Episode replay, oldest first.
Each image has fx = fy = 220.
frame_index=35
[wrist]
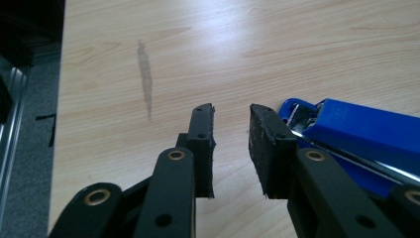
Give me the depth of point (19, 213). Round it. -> 0.81 m.
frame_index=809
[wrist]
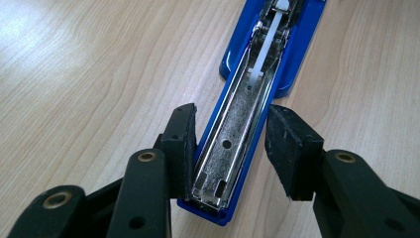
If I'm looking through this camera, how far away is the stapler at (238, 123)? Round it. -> 0.11 m.
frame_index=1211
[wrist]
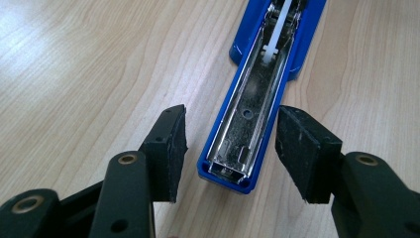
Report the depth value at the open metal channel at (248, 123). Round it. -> 0.09 m.
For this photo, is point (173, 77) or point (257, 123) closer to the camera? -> Point (257, 123).
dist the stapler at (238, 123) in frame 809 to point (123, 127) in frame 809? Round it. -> 0.08 m.
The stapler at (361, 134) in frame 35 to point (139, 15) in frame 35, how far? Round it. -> 0.23 m.
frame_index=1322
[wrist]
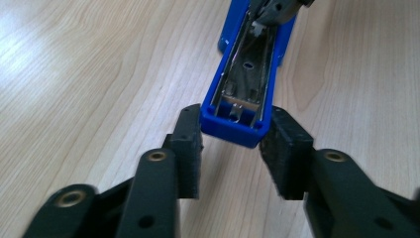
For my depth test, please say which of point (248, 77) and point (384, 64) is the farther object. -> Point (384, 64).
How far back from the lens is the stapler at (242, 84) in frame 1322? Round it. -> 0.08 m.
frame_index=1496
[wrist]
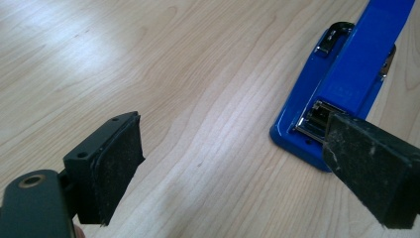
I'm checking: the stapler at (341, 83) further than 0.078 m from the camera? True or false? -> True.
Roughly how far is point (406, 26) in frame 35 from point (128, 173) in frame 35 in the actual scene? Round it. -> 0.29 m.
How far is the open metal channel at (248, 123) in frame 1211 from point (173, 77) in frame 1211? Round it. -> 0.07 m.
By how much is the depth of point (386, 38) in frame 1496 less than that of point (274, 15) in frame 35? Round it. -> 0.09 m.
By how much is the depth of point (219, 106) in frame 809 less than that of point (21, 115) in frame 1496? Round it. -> 0.05 m.
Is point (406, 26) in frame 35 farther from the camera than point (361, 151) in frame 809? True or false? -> True.
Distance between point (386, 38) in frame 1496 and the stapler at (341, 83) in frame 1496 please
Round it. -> 0.04 m.
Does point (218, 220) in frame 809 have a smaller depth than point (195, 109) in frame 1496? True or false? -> True.
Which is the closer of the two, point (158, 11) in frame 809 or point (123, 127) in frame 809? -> Point (123, 127) in frame 809.
